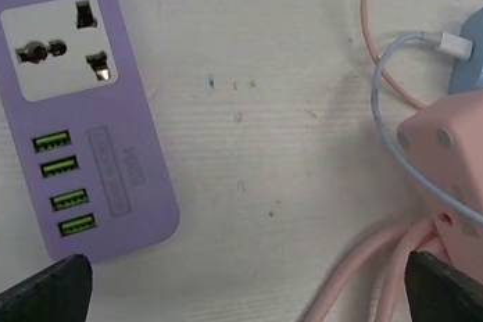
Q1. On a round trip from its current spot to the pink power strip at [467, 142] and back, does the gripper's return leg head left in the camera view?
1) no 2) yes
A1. 2)

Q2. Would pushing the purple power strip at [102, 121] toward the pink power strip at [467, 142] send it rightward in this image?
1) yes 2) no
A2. 1)

